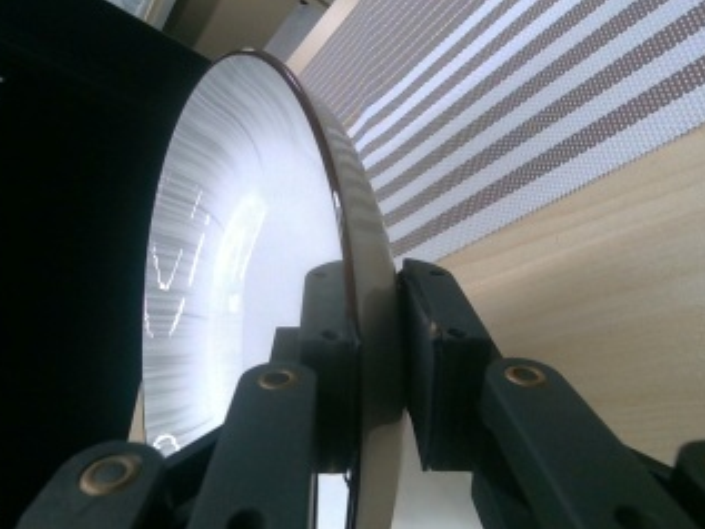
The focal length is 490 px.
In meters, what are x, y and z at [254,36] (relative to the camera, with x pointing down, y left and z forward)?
(-0.883, 0.380, 1.850)

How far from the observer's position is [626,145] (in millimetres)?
192

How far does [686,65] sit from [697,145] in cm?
3.5

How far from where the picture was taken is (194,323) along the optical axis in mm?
211

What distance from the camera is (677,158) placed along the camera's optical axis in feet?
0.572

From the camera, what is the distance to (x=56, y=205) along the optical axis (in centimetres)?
144.6

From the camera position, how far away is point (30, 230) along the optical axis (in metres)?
1.396

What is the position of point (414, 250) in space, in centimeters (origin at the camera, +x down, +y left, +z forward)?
(-0.8, -3.5, 27.5)

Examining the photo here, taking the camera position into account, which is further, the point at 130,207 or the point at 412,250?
the point at 130,207

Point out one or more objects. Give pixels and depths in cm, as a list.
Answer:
- plate (243, 254): 19.8 cm

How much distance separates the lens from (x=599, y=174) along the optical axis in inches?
7.76

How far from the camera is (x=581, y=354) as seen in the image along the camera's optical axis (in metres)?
0.181

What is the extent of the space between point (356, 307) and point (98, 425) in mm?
1687

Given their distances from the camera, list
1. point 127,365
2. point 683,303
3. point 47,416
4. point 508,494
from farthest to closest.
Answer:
point 127,365
point 47,416
point 683,303
point 508,494

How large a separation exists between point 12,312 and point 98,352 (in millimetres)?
270

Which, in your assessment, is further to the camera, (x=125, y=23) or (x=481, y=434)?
(x=125, y=23)

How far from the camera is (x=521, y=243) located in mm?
217

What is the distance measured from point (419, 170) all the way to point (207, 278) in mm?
148
